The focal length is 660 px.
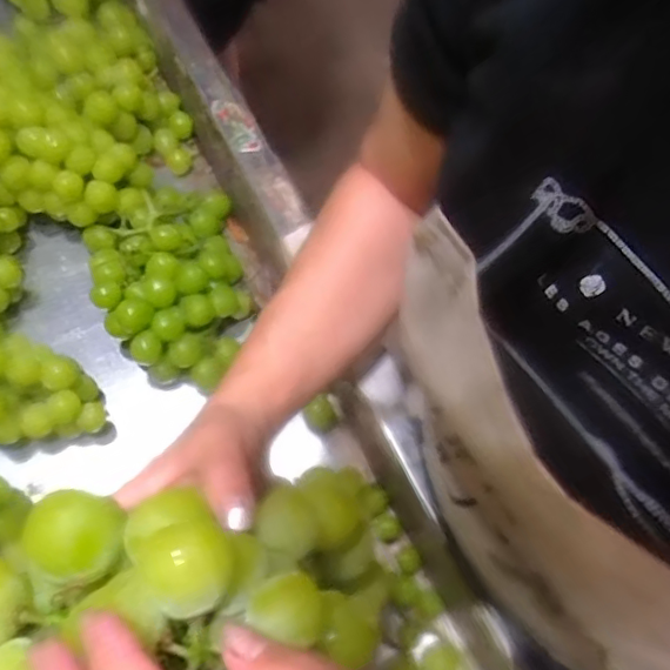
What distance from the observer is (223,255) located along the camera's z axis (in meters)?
0.583

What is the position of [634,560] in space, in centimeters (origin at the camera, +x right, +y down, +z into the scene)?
(8.3, 6.3, 18.3)

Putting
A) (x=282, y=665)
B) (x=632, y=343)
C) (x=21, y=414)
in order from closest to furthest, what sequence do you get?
1. (x=282, y=665)
2. (x=632, y=343)
3. (x=21, y=414)

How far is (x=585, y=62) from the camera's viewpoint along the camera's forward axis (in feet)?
0.697

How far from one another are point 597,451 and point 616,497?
1.6 cm

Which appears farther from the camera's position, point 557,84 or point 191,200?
point 191,200

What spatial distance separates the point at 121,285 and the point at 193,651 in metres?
0.386

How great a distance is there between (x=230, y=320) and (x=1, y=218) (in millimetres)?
221

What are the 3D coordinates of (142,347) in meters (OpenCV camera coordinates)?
(-0.153, 0.010, 0.522)

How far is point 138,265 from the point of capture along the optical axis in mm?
562

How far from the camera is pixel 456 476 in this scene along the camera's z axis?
0.325 metres

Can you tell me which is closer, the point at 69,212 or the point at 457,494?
the point at 457,494

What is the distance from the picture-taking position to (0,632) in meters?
0.226

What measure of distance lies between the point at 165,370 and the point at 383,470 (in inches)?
7.67

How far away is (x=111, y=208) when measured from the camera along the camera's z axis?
581mm

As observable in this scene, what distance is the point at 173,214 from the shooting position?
1.952 ft

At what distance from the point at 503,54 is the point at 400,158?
0.477 ft

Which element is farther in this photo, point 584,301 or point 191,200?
point 191,200

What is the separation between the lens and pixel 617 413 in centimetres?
22.2

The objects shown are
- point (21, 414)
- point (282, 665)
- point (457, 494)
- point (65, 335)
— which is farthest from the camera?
point (65, 335)

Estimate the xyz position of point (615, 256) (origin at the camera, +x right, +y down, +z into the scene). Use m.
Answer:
(0.092, -0.026, 0.215)

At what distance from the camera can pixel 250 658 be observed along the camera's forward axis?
18.5 centimetres

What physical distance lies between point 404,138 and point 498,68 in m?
0.128
